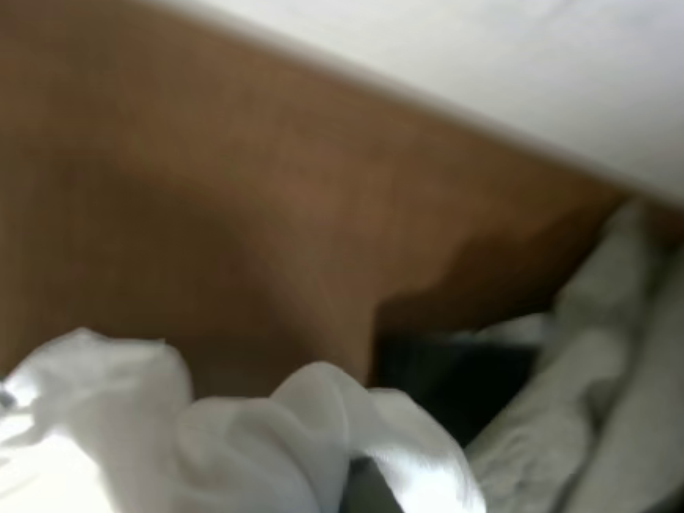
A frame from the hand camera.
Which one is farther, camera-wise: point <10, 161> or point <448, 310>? Point <448, 310>.
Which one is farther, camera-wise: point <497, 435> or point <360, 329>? Point <360, 329>.
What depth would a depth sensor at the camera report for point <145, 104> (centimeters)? 42.1 centimeters.
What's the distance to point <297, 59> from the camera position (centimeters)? 48.0 centimeters.
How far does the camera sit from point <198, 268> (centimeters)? 41.9 centimeters.
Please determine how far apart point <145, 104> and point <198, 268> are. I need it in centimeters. 14.6 centimeters.
